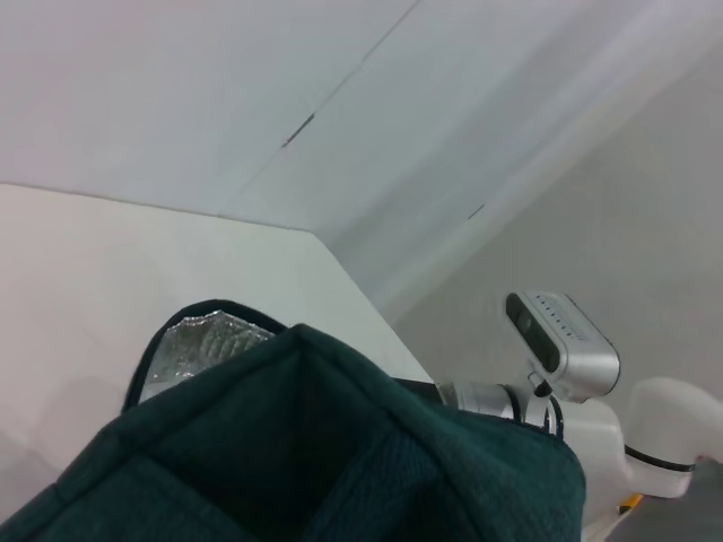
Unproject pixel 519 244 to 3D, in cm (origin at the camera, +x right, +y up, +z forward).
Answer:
(41.2, 7.5, 172.1)

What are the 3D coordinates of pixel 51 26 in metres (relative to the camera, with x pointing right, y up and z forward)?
(-0.177, 0.145, 0.406)

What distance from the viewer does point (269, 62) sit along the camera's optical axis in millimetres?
559

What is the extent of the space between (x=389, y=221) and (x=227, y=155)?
490 millimetres

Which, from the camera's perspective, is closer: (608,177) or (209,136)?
(209,136)

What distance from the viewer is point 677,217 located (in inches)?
63.60

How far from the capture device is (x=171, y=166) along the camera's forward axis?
1.965ft

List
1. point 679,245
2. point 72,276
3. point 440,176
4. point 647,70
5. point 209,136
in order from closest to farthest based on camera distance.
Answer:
point 72,276, point 209,136, point 440,176, point 647,70, point 679,245

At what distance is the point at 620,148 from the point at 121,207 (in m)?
1.353

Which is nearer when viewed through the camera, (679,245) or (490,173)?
(490,173)

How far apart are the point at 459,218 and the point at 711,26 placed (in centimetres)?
63.3

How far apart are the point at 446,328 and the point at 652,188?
0.593 m

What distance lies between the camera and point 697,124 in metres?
1.590

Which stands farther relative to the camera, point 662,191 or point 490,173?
point 662,191

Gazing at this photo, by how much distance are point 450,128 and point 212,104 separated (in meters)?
0.440

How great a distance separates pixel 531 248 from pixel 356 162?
992mm

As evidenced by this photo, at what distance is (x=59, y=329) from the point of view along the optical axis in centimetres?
43.4

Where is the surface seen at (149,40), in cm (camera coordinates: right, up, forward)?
(-13.6, 15.6, 46.1)

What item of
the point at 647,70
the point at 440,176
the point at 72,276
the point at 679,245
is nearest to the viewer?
the point at 72,276

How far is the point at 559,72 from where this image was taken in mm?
1020

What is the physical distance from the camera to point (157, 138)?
0.552 m

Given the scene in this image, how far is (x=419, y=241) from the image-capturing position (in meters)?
1.313

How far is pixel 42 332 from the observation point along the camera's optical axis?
42.0 cm
